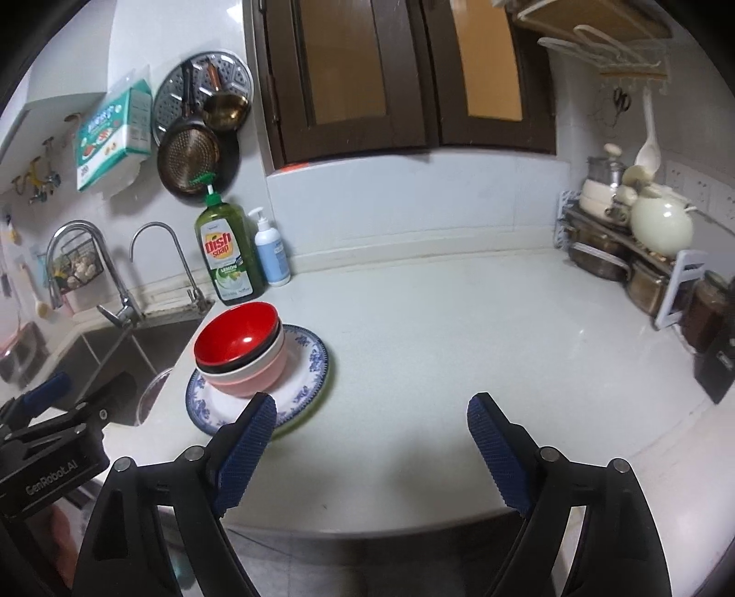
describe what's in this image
A kitchen counter with stacked bowls on a blue-and-white plate, soap bottles and a sink on the left, pots and a kettle on a rack at the right, and black gripper jaws in the foreground.
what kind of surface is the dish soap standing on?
It's standing on a white kitchen countertop.
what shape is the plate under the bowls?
Round
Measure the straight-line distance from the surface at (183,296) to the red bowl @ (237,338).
46.0 centimetres
